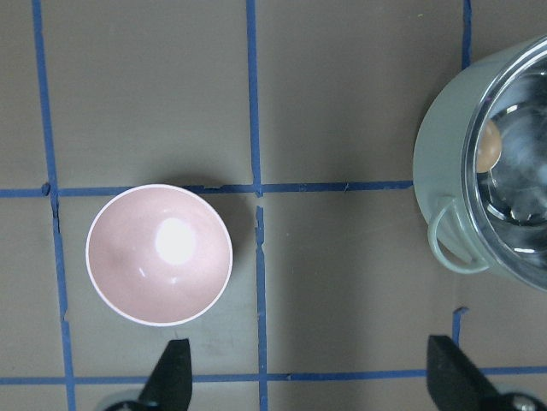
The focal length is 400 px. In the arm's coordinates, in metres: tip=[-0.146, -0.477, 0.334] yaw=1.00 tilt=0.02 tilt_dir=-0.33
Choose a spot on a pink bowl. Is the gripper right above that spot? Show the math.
Pink bowl: pixel (158, 247)
Where the gripper would land: (284, 219)
Gap right in the image ≈ -0.150 m
Gap up in the image ≈ -0.029 m
Image right, in the arm's axes = (cos(yaw), sin(yaw)) = (cos(1.00), sin(1.00)) = (0.540, 0.841)
Image up, in the arm's axes = (-sin(yaw), cos(yaw)) = (-0.841, 0.540)
Move = gap right · image right + gap up · image up = -0.150 · (0.540, 0.841) + (-0.029) · (-0.841, 0.540) = (-0.057, -0.142) m
Target = tip + move = (-0.146, -0.477) + (-0.057, -0.142) = (-0.203, -0.619) m
Distance to move = √((-0.057)² + (-0.142)²) = 0.153 m
Lined up (within 0.02 m)? 0.153 ≥ 0.02, so no
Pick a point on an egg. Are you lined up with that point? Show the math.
Egg: pixel (489, 151)
Where the gripper would land: (284, 219)
Gap right in the image ≈ 0.219 m
Gap up in the image ≈ 0.080 m
Image right, in the arm's axes = (cos(yaw), sin(yaw)) = (cos(1.00), sin(1.00)) = (0.540, 0.841)
Image up, in the arm's axes = (-sin(yaw), cos(yaw)) = (-0.841, 0.540)
Move = gap right · image right + gap up · image up = 0.219 · (0.540, 0.841) + 0.080 · (-0.841, 0.540) = (0.051, 0.227) m
Target = tip + move = (-0.146, -0.477) + (0.051, 0.227) = (-0.095, -0.250) m
Distance to move = √(0.051² + 0.227²) = 0.233 m
Lined up (within 0.02 m)? 0.233 ≥ 0.02, so no
